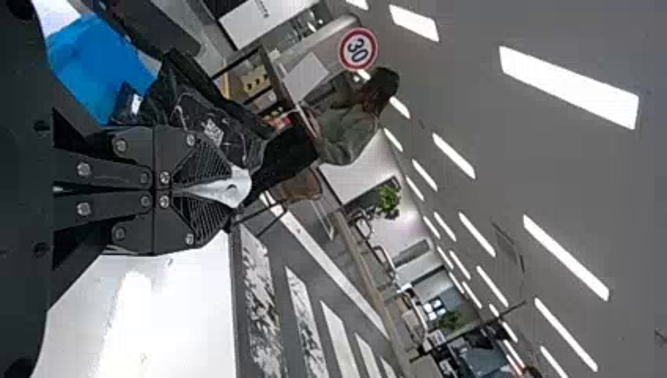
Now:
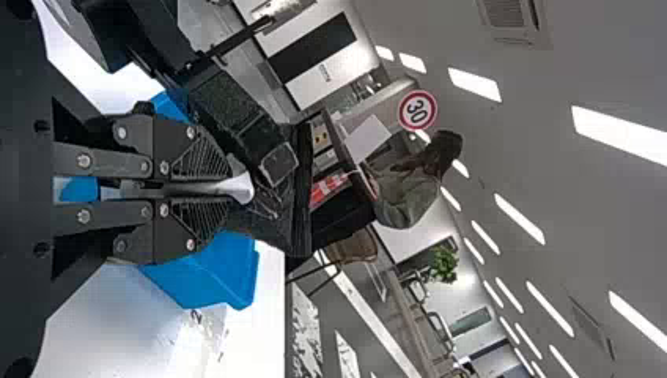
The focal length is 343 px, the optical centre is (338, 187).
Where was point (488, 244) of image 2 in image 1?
[427, 182]
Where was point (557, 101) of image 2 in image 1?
[487, 42]
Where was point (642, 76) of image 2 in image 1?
[557, 18]
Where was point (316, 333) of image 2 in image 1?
[267, 269]
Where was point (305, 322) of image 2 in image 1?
[255, 260]
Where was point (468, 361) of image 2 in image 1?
[409, 287]
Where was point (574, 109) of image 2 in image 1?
[502, 49]
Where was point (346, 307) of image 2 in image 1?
[295, 245]
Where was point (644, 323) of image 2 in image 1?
[547, 239]
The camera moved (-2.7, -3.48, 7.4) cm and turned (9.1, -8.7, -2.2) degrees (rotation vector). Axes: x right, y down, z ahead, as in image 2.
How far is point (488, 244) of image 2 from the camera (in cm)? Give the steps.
Same point in image 1: (427, 182)
Lens distortion: small
Corrected for the turn = (427, 182) rotated by (-9.1, 8.7, 2.2) degrees = (486, 243)
Disparity in x = 486 − 488 = -2 px, too small to triangulate
Depth ≈ 673.2 cm
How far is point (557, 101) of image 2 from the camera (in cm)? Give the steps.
Same point in image 1: (487, 42)
Lens distortion: small
Corrected for the turn = (487, 42) rotated by (-9.1, 8.7, 2.2) degrees = (548, 101)
Disparity in x = 548 − 557 = -9 px, too small to triangulate
Depth ≈ 294.3 cm
